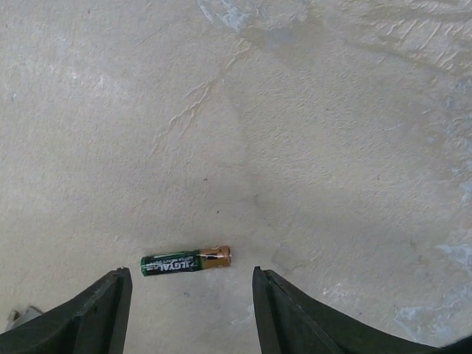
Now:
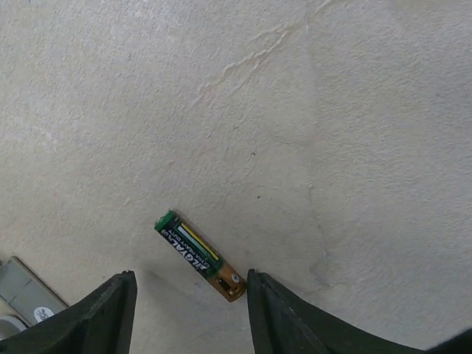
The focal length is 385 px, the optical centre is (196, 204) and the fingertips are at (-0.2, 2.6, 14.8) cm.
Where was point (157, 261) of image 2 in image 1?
[150, 282]
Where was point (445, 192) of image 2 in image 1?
[353, 177]
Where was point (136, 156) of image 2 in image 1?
[116, 201]
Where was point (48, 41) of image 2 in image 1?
[31, 127]
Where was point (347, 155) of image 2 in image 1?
[275, 166]
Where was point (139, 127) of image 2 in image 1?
[114, 177]
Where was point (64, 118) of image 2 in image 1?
[54, 183]
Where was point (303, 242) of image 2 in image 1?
[260, 239]
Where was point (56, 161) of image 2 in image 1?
[52, 218]
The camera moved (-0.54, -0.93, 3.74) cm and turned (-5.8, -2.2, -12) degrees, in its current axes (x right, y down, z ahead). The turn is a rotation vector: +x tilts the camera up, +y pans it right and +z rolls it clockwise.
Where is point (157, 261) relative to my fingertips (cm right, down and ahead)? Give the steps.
Match in image 1: (150, 282)
Lens distortion: small
Without the rotation = (150, 282) rotated by (5.8, 2.2, 12) degrees = (154, 233)
Disparity in y = 233 - 261 = -28 px
Pixels from centre = 233 - 204 = 29 px
Depth = (focal length * move down - pixels from centre * move ahead) / disparity = (385 * (-0.93) - 29 * 3.74) / (-28) = (-358.05 - 108.46) / (-28) = -466.51 / (-28) = 16.7 cm
Right of the camera = (x - centre x) * depth / focal length = (157 - 196) * 16.7 / 385 = -1.7 cm
Down from the camera = (y - centre y) * depth / focal length = (261 - 204) * 16.7 / 385 = 2.5 cm
Offset = (right, down, depth) - fingertips = (-1.7, 2.5, 16.7) - (-0.2, 2.6, 14.8) = (-1.5, -0.1, 1.9) cm
Is that point where the fingertips would close? maybe
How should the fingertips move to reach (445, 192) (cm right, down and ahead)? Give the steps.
Match in image 1: (353, 177)
Lens distortion: small
Without the rotation = (353, 177) rotated by (5.8, 2.2, 12) degrees = (378, 173)
Disparity in x = 378 - 445 = -67 px
Pixels from centre = 378 - 196 = 182 px
Depth = (focal length * move right - pixels from centre * move ahead) / disparity = (385 * (-0.54) - 182 * 3.74) / (-67) = (-207.9 - 680.68) / (-67) = -888.58 / (-67) = 13.3 cm
Right of the camera = (x - centre x) * depth / focal length = (445 - 196) * 13.3 / 385 = 8.6 cm
Down from the camera = (y - centre y) * depth / focal length = (192 - 204) * 13.3 / 385 = -0.4 cm
Offset = (right, down, depth) - fingertips = (8.6, -0.4, 13.3) - (-0.2, 2.6, 14.8) = (8.8, -3.0, -1.5) cm
Is that point where the fingertips would close? no
